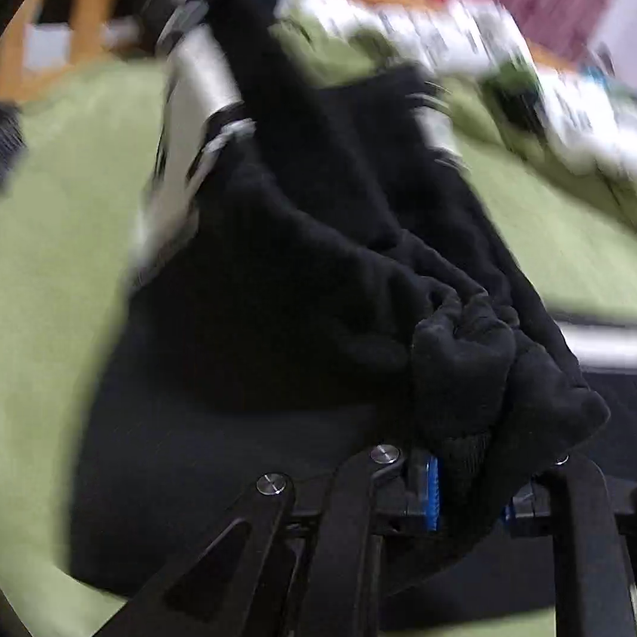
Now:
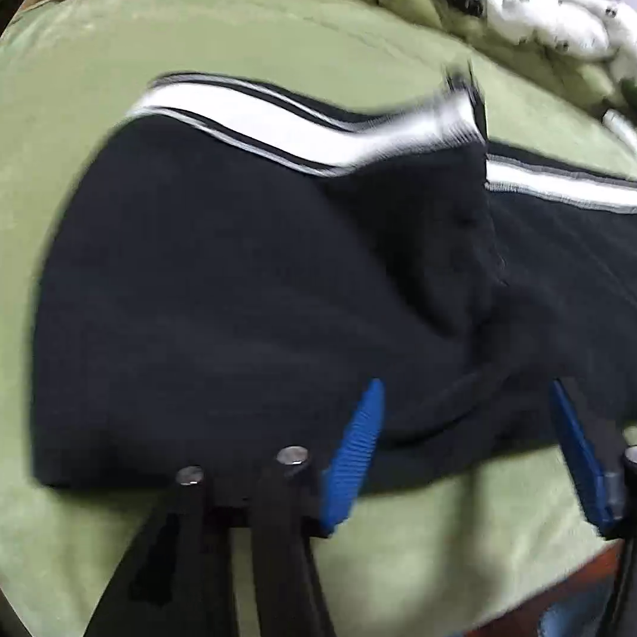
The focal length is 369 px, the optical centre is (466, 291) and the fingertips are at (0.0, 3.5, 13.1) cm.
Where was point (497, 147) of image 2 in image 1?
[555, 315]
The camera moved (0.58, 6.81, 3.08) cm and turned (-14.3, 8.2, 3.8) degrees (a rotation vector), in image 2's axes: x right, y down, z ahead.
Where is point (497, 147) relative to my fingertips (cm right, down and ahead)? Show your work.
Match in image 1: (555, 315)
Lens distortion: too large to triangulate
Estimated depth ≈ 33.2 cm
Right of the camera ≈ 2.9 cm
Down from the camera ≈ -13.7 cm
Offset = (right, down, depth) - fingertips = (2.9, -13.7, 33.2) - (0.0, 3.5, 13.1) = (2.9, -17.2, 20.1) cm
Between the fingers? no
